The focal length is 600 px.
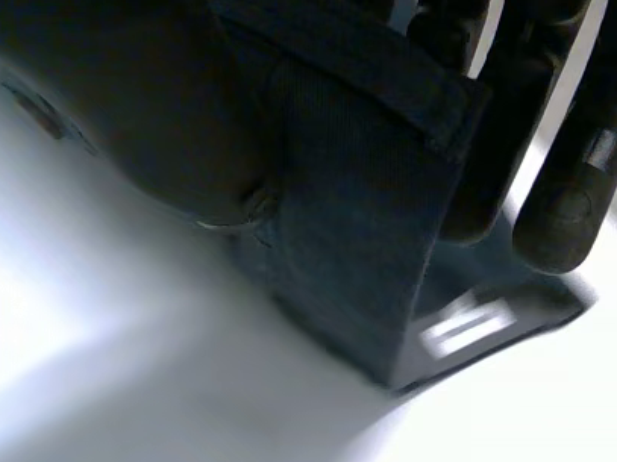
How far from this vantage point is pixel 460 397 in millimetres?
285

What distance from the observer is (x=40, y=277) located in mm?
218

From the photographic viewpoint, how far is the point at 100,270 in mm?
233

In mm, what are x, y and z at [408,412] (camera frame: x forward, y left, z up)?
(262, -45, -82)

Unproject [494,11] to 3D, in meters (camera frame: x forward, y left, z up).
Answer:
(0.621, -0.197, 0.232)

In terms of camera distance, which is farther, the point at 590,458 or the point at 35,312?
the point at 590,458

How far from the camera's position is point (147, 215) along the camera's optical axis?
10.37 inches

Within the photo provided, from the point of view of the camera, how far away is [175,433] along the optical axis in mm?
203

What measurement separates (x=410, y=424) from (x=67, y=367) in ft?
0.463

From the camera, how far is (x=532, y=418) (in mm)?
302

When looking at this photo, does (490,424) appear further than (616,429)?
No

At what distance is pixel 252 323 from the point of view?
0.251 meters

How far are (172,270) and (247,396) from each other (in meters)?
0.061

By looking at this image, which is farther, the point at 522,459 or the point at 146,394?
the point at 522,459

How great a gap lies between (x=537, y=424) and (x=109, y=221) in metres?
0.232

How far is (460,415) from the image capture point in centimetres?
27.6

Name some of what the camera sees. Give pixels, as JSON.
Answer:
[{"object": "garment", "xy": [361, 200]}, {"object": "small white label", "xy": [464, 329]}]

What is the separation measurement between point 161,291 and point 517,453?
7.26 inches
